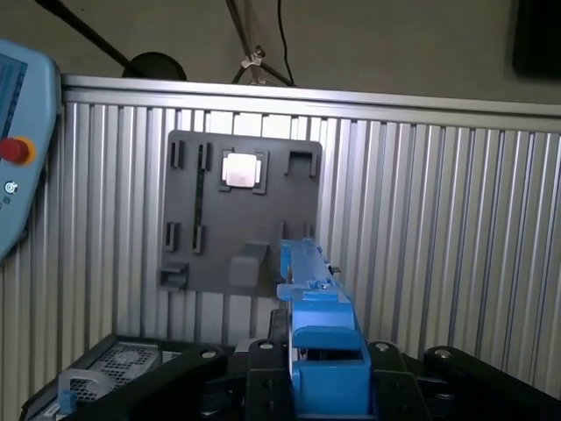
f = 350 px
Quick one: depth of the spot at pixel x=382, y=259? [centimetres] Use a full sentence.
The spot at pixel x=382, y=259 lies at roughly 47.6 cm from the camera.
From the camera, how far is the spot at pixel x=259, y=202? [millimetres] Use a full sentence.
The depth of the spot at pixel x=259, y=202 is 465 mm.
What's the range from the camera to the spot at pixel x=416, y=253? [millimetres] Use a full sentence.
Measured from the camera, the spot at pixel x=416, y=253 is 476 mm away.
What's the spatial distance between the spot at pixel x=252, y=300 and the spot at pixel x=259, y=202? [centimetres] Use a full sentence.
The Euclidean distance from the spot at pixel x=252, y=300 to the spot at pixel x=259, y=202 measures 13.6 cm.
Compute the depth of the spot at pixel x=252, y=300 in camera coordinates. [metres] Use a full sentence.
In camera coordinates, the spot at pixel x=252, y=300 has a depth of 0.480 m.
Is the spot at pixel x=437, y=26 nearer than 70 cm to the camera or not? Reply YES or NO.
NO.
